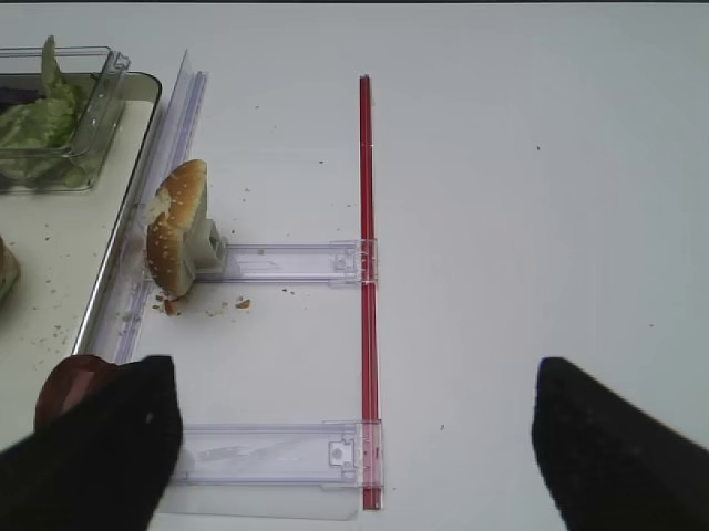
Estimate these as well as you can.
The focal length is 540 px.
### Gripper needs to go left or right to reach the red strip?
Right.

### How far ahead, along the approach direction, is the red strip from the gripper fingers? Report lengths in centimetres.
Approx. 19.9 centimetres.

